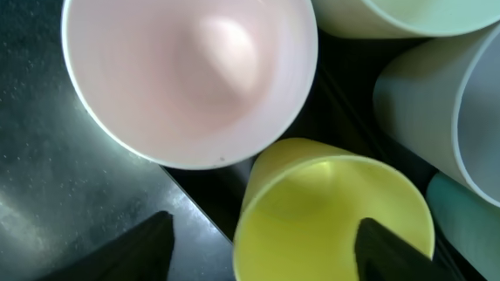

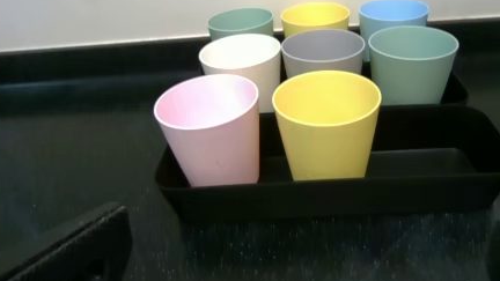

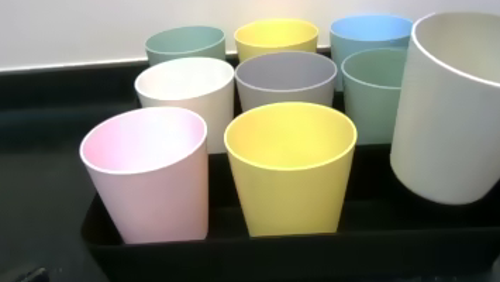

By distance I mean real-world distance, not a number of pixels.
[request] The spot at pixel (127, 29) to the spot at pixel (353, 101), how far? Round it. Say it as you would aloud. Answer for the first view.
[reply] five inches
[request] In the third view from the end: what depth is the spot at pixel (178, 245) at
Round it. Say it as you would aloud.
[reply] eight inches
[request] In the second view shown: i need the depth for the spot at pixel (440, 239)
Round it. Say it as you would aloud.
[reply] ten inches
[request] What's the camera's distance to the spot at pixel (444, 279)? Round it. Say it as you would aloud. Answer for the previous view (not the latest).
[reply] nine inches
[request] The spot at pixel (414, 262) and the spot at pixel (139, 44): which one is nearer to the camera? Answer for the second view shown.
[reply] the spot at pixel (414, 262)
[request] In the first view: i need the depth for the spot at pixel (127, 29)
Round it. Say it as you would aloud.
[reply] four inches
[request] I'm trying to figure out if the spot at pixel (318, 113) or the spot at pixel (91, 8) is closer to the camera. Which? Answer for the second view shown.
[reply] the spot at pixel (318, 113)
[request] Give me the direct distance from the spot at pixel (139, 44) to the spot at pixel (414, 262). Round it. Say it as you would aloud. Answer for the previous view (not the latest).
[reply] eighteen inches
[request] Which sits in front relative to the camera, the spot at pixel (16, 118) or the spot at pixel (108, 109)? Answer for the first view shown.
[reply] the spot at pixel (108, 109)
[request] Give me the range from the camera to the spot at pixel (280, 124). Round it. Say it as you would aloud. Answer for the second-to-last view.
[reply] eleven inches
